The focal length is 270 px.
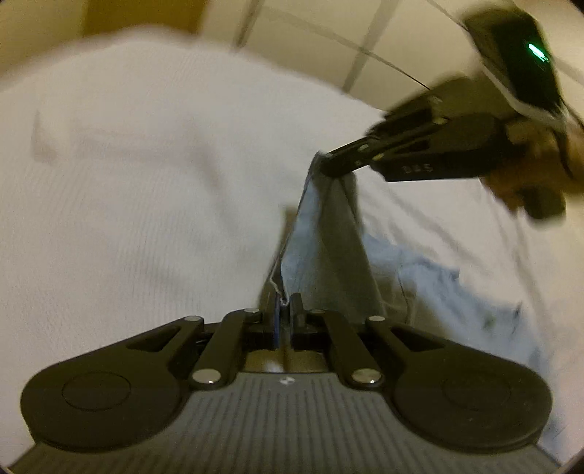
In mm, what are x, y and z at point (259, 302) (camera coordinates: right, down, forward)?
(-21, 43, 173)

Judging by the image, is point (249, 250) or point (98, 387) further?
point (249, 250)

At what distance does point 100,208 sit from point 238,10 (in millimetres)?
1712

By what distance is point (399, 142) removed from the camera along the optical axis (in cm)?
16.6

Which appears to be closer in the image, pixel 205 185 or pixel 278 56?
pixel 205 185

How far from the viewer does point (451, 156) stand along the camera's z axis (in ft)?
0.418

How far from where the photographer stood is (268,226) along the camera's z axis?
21.4cm

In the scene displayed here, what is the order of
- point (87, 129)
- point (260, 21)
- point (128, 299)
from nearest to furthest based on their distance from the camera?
point (128, 299) → point (87, 129) → point (260, 21)

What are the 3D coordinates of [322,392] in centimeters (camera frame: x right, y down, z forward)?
(0.7, 3.6, 5.5)

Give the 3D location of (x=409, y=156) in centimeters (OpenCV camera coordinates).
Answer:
(7.4, -5.0, 15.0)

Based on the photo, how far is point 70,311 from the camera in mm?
112

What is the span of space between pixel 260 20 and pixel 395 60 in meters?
0.886

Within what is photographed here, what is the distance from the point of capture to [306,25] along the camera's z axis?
1261 mm

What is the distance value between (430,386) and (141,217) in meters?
0.192

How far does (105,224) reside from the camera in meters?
0.156

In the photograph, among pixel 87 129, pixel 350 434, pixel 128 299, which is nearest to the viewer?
pixel 350 434

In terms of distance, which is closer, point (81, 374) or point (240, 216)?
point (81, 374)

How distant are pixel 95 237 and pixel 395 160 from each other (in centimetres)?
20.6

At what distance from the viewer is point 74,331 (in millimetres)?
107

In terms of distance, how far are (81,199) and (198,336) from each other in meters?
0.158

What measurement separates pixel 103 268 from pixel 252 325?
0.111m

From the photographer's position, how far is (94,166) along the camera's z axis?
0.582ft

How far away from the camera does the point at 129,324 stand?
12.7 cm
